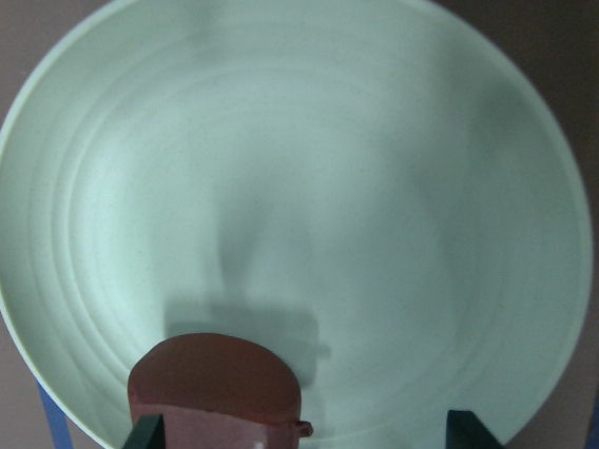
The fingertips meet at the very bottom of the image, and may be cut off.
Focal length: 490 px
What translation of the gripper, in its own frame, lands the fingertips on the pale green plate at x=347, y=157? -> Right by 1.4 cm, up by 8.8 cm, forward by 0.6 cm
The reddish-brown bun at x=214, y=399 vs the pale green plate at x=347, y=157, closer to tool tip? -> The reddish-brown bun
